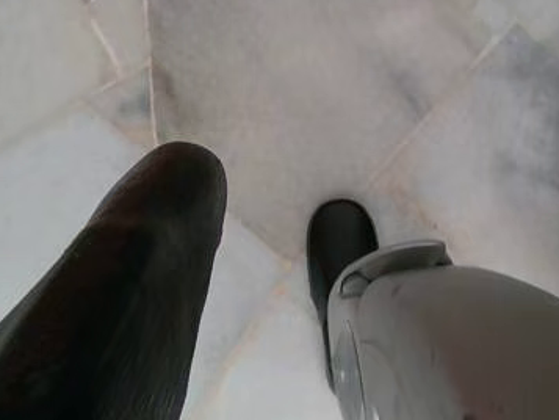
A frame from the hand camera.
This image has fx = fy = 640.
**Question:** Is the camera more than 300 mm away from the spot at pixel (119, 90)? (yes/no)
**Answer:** yes

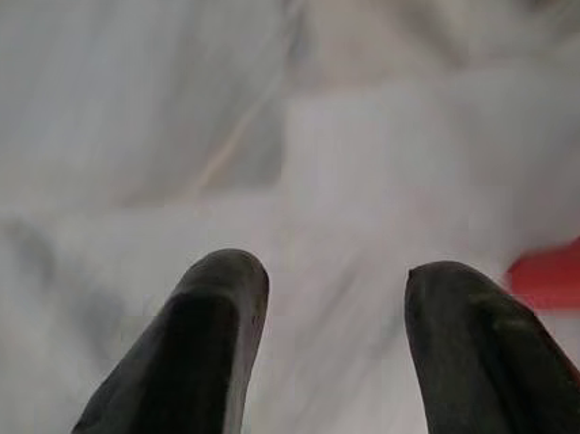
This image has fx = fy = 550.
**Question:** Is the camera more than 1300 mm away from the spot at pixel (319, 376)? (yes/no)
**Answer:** no

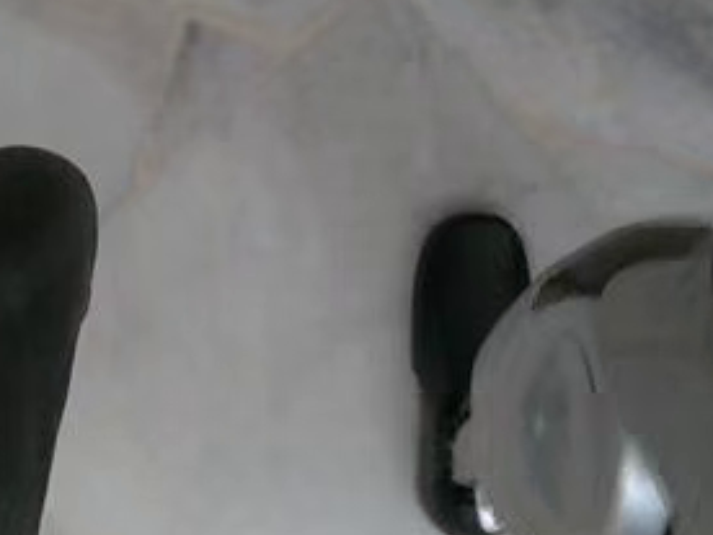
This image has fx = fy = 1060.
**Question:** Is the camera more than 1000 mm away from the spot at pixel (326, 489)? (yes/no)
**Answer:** no

